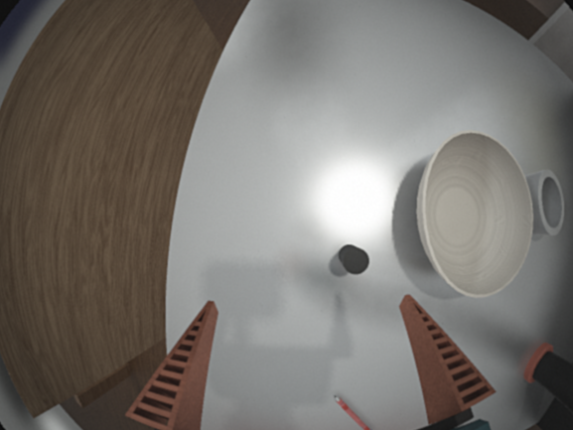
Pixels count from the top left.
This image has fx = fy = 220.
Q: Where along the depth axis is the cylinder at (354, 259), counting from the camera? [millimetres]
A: Maybe 187 mm.
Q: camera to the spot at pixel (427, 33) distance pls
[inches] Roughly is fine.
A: Roughly 9 in.
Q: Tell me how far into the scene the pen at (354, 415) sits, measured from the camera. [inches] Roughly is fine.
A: Around 8 in.
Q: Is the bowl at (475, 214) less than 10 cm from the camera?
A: nope
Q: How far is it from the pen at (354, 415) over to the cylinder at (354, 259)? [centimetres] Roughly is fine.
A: 25 cm or so.
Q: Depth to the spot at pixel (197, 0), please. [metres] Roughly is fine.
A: Estimated at 1.17 m.
